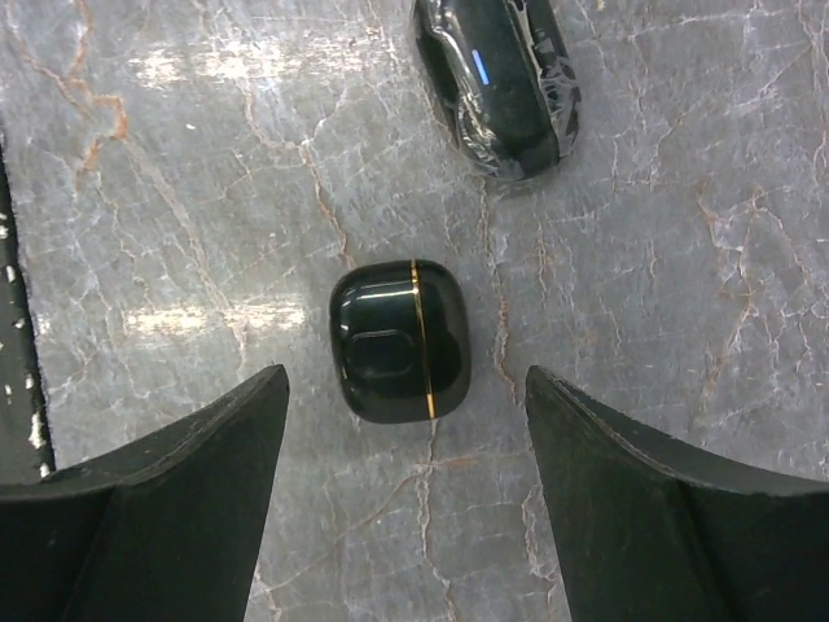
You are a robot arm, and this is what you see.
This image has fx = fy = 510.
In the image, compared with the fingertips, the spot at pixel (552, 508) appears lower.
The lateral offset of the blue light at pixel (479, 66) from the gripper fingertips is 21 millimeters to the right.
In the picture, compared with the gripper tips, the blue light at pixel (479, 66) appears higher.
